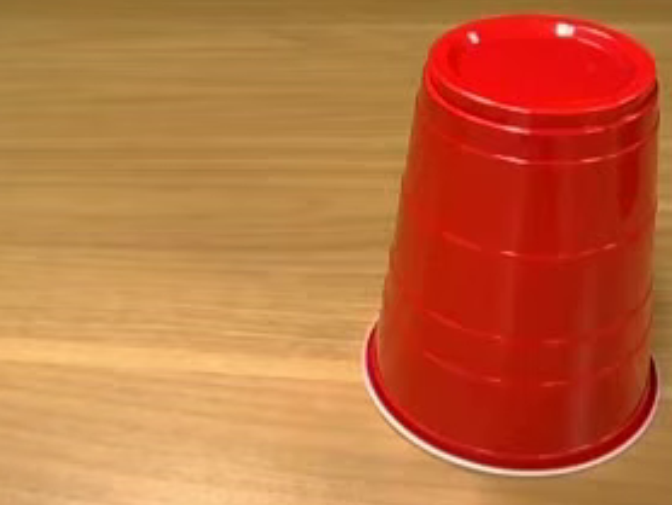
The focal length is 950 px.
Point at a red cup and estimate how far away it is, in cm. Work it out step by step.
Pixel: (506, 351)
Opposite edges: (510, 472), (514, 18)
Apparent size = sqrt((514 - 510)**2 + (472 - 18)**2) = 454 px
Actual size ~ 13.3 cm
Distance from the camera = focal length * actual size / apparent size = 950 * 13.3 / 454 = 27.8 cm
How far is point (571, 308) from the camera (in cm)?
25.1
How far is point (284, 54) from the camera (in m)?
0.525
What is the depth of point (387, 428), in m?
0.297
